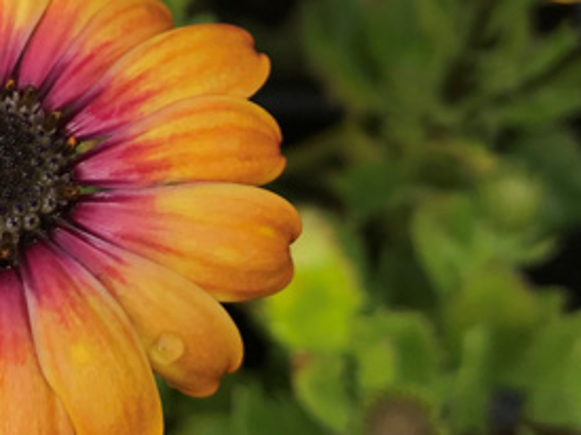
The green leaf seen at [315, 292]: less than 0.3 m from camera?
Yep.
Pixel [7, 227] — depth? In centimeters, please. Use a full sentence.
The depth of pixel [7, 227] is 17 cm.
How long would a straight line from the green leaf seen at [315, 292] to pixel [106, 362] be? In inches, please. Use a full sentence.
distance from the green leaf seen at [315, 292] to pixel [106, 362] is roughly 3 in
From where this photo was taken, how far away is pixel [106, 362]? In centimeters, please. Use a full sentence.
From where the picture was taken, pixel [106, 362] is about 15 cm away.
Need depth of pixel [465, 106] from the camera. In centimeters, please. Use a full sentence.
The depth of pixel [465, 106] is 27 cm.
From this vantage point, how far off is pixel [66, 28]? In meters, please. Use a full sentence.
The camera is separated from pixel [66, 28] by 0.17 m.
